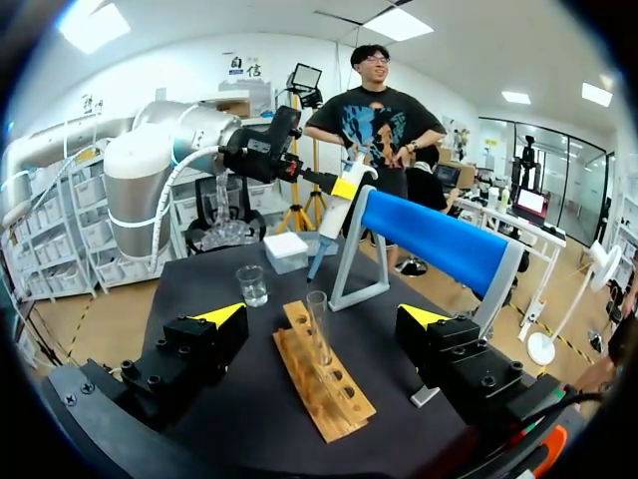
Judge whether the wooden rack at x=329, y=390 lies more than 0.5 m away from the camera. no
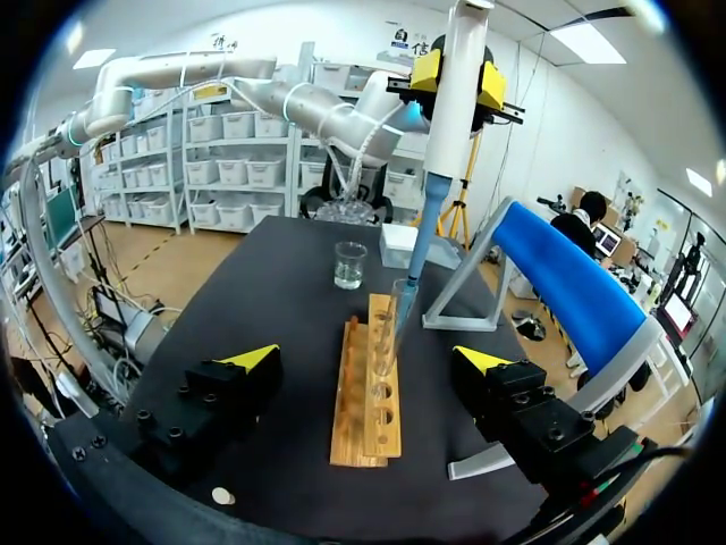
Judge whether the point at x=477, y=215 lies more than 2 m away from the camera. yes
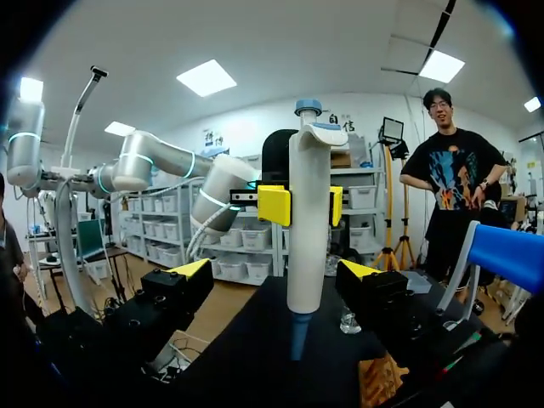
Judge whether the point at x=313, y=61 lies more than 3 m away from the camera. no
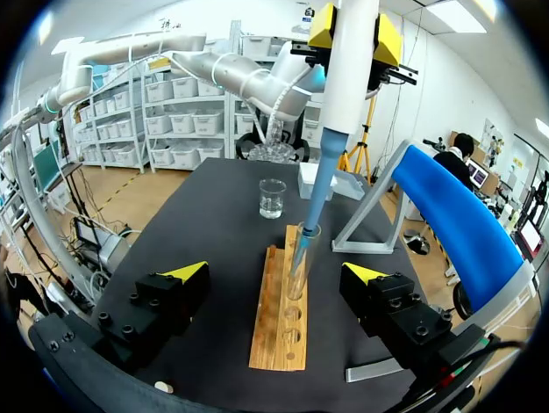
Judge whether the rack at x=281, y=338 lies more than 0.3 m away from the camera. no
